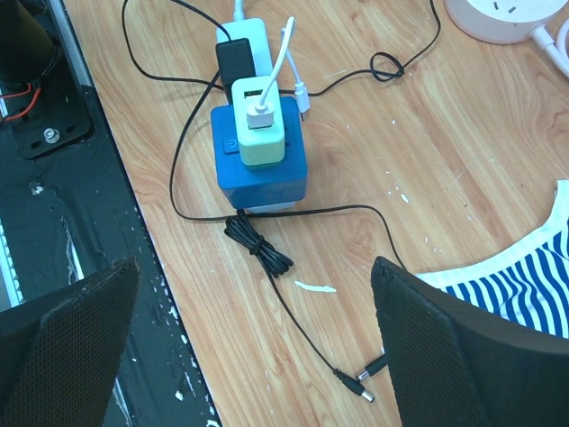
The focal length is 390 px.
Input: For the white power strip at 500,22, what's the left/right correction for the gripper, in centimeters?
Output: 20.3 centimeters right.
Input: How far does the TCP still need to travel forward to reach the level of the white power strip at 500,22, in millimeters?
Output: 258 millimeters.
